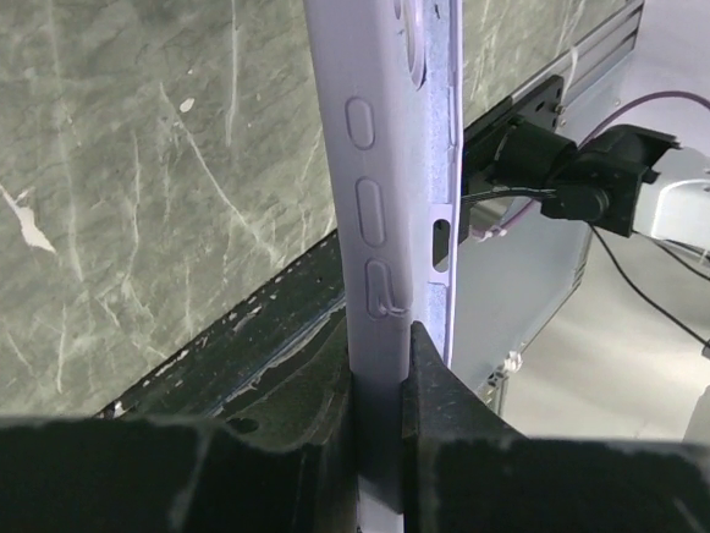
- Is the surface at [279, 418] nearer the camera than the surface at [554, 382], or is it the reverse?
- The surface at [279, 418]
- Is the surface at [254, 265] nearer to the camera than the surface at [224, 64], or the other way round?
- The surface at [224, 64]
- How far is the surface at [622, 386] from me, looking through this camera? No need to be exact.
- 38 inches
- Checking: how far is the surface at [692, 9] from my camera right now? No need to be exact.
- 22 inches
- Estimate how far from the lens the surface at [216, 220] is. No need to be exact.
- 12 inches
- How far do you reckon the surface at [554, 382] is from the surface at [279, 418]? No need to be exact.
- 41 inches
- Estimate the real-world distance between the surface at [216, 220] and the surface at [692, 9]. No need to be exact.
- 23 inches
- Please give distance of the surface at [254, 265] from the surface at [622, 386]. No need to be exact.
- 34 inches
